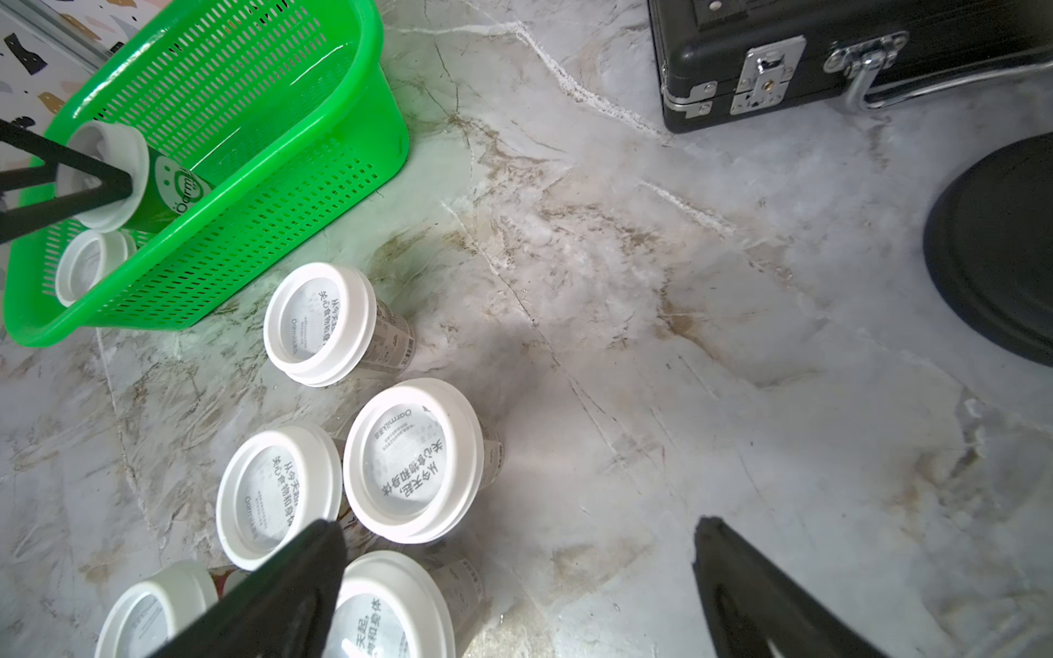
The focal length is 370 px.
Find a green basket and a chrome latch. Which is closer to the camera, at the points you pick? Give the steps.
Green basket: pixel (250, 88), depth ≈ 40.0 cm
Chrome latch: pixel (769, 64), depth ≈ 20.1 cm
Depths: 20.1 < 40.0
Answer: chrome latch
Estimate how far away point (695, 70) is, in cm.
20.8
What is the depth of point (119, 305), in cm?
29.3
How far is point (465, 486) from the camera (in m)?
0.167
